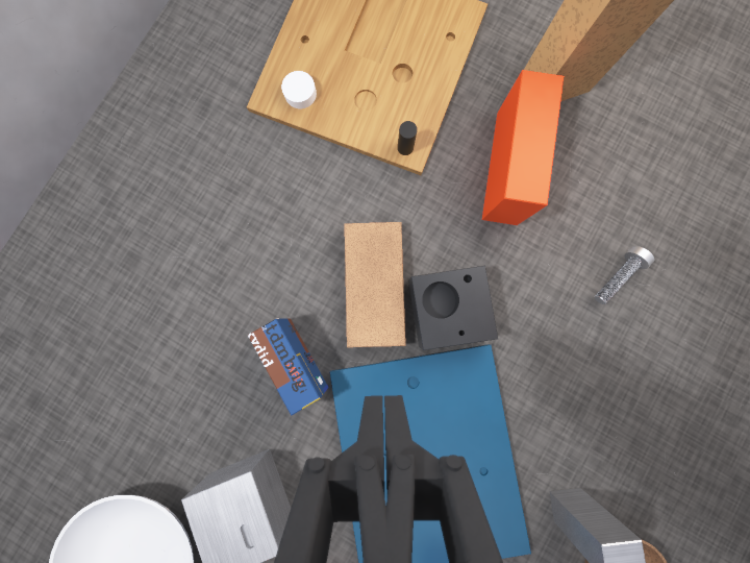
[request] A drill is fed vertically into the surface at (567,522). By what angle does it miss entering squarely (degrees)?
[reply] 90
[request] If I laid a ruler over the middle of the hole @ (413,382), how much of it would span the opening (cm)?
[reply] 1
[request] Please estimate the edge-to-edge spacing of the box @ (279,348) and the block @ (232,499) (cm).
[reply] 5
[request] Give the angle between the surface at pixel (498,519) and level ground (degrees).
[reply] 0
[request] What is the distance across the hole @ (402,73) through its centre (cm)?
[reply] 2
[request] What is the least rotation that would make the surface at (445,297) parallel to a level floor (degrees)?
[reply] 0
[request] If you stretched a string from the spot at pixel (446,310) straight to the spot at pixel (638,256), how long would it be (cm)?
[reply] 19
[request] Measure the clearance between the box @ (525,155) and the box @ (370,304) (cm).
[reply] 8
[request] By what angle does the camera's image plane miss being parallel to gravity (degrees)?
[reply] 85
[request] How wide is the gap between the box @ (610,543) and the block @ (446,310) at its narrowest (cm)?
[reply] 15
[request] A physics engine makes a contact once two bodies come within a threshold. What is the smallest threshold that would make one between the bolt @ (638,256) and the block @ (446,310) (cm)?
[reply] 11
